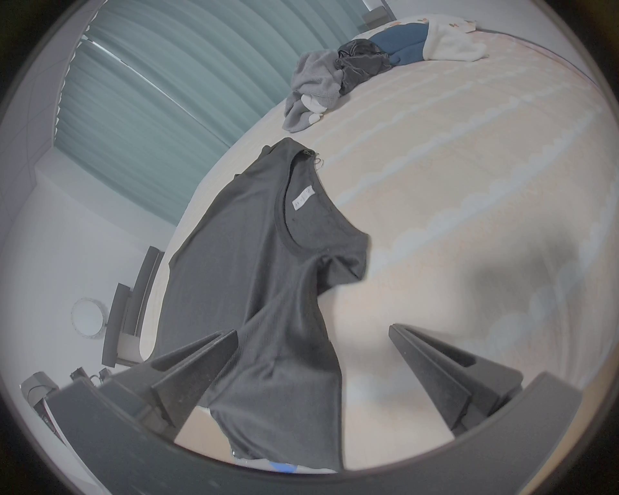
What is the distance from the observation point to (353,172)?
6.53 inches

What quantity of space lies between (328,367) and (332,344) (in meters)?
0.016

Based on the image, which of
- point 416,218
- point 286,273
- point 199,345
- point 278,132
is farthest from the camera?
point 278,132

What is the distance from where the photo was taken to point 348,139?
0.199 meters

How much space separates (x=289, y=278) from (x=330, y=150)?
0.180m

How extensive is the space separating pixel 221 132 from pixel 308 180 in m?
1.725

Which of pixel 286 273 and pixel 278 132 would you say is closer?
pixel 286 273

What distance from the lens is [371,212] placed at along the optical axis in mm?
132

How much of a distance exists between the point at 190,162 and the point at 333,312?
86.34 inches

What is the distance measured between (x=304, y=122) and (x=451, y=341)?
1.336 ft

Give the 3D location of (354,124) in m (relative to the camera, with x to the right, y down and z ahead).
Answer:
(0.067, -0.183, 0.209)

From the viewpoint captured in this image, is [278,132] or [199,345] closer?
[199,345]

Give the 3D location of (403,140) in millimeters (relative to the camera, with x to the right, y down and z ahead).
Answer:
(99, -113, 143)

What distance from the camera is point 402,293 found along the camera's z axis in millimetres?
93

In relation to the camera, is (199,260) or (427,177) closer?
(427,177)

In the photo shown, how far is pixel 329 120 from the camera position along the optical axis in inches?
10.35

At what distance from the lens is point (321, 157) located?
215 millimetres

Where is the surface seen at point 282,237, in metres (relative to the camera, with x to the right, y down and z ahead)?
(-0.029, -0.011, 0.183)

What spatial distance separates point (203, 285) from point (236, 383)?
0.200 meters

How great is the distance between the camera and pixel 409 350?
0.212ft

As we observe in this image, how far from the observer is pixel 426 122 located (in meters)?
0.133

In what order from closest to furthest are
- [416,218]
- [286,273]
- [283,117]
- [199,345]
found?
1. [199,345]
2. [416,218]
3. [286,273]
4. [283,117]

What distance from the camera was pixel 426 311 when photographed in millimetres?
80
